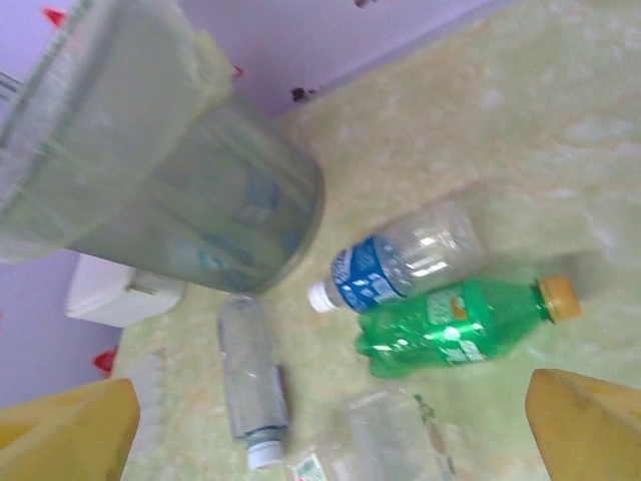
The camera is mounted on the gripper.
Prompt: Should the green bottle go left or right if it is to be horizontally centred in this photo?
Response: left

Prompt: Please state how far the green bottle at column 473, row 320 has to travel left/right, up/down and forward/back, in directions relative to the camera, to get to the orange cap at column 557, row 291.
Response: right: 0.05 meters, then up: 0.02 meters, then back: 0.01 meters

